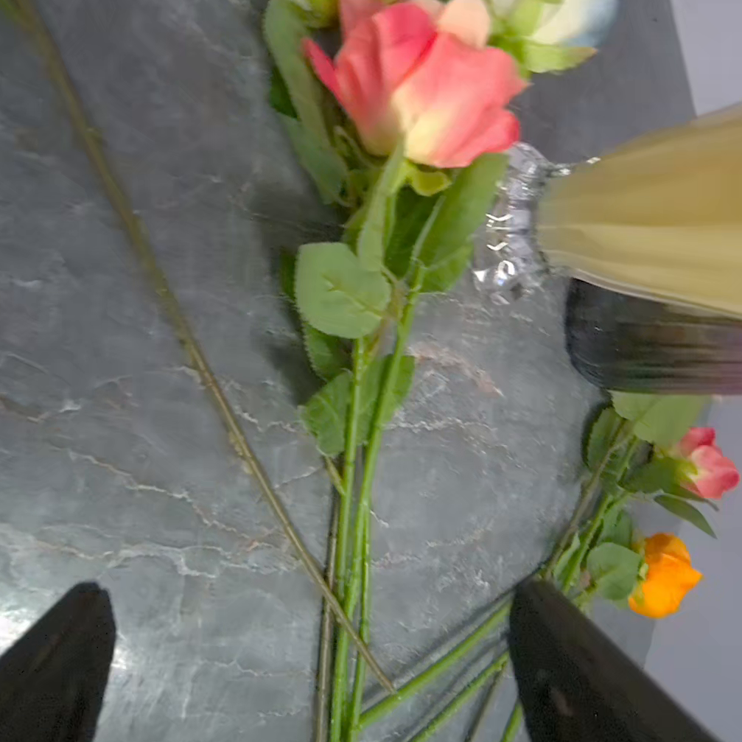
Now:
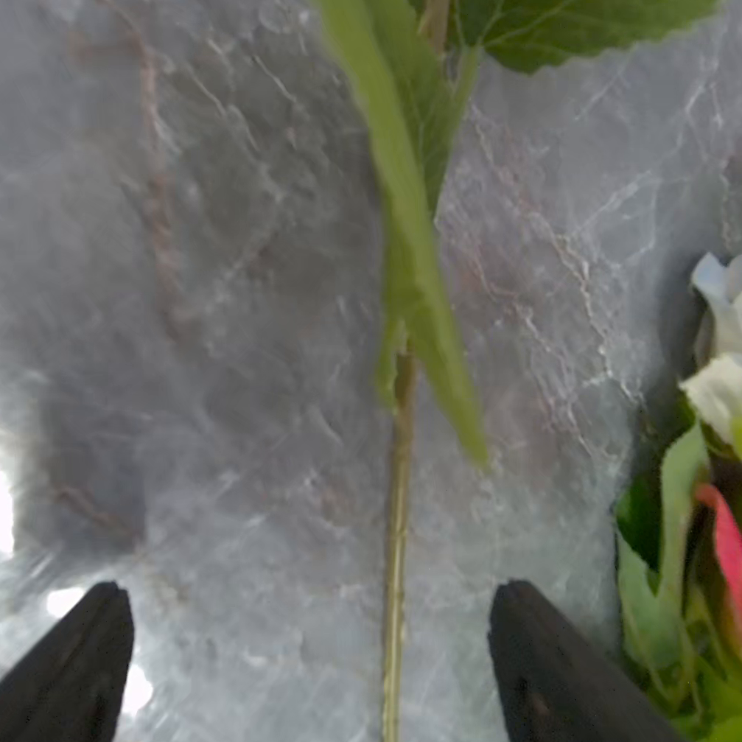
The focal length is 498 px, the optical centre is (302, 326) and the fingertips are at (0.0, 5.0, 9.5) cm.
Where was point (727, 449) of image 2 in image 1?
[312, 15]
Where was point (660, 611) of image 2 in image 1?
[317, 148]
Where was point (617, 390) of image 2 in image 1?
[225, 1]
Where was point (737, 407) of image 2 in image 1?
out of view
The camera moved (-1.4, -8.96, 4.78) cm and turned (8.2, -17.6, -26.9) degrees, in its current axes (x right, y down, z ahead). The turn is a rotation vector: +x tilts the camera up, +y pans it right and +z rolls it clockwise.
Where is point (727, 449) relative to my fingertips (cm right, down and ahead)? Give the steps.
Match in image 1: (312, 15)
Lens distortion: small, but non-square pixels can throw off triangulation
Depth by eye: about 13.4 cm
Right of the camera: about 11.5 cm
Down from the camera: about 3.1 cm
From the fingertips = (right, down, depth) - fingertips = (11.5, 3.1, 13.4) - (0.0, 5.0, 9.5) = (11.5, -1.9, 3.9) cm
Between the fingers? no
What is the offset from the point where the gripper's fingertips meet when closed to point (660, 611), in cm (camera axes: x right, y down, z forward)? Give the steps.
Match in image 1: (317, 148)
Lens distortion: small, but non-square pixels can throw off triangulation
Depth by eye: about 14.0 cm
Right of the camera: about 10.1 cm
Down from the camera: about 7.5 cm
From the fingertips = (right, down, depth) - fingertips = (10.1, 7.5, 14.0) - (0.0, 5.0, 9.5) = (10.1, 2.5, 4.5) cm
Between the fingers? no
